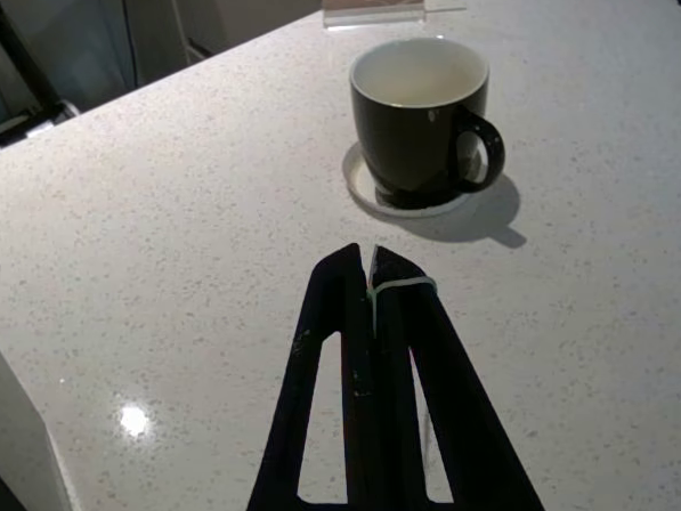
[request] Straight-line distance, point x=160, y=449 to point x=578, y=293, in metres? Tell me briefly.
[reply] The segment joining point x=160, y=449 and point x=578, y=293 has a length of 0.280 m.
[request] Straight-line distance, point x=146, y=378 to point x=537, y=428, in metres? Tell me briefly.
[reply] The segment joining point x=146, y=378 and point x=537, y=428 has a length of 0.238 m.
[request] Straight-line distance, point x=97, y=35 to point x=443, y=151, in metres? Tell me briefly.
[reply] The segment joining point x=97, y=35 and point x=443, y=151 has a length of 1.549 m.
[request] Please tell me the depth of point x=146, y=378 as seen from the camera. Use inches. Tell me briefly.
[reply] The range from the camera to point x=146, y=378 is 17.9 in.
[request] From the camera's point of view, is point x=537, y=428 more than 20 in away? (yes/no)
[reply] no
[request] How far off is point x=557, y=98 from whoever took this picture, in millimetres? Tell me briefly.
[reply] Point x=557, y=98 sits 633 mm from the camera.
